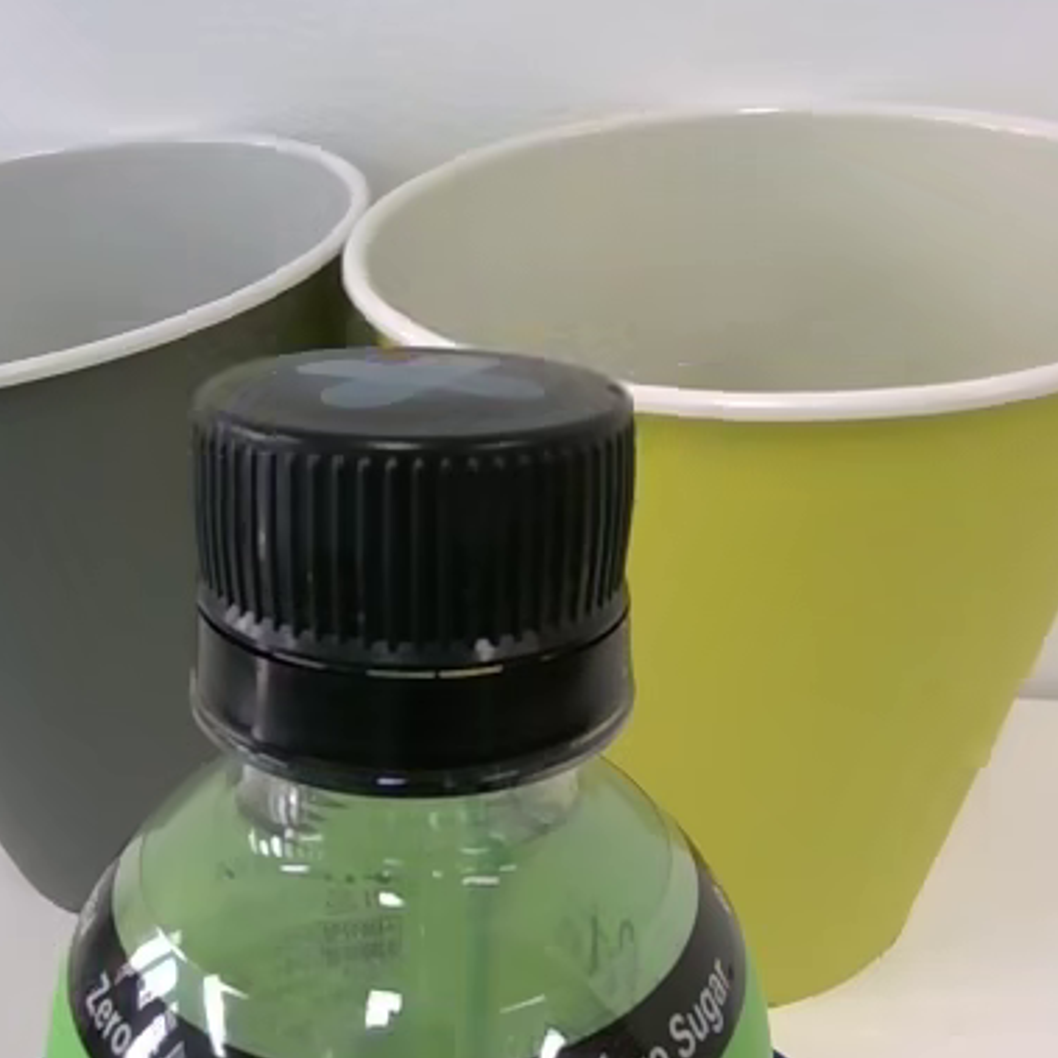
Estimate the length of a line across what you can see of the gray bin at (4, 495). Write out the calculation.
Actual size ≈ 27.3 cm
Opposite edges: (54, 154), (54, 900)
Size in pixels = 900 − 154 = 746 px
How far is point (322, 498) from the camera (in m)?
0.07
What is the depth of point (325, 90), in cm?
36.7
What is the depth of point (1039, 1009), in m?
0.35
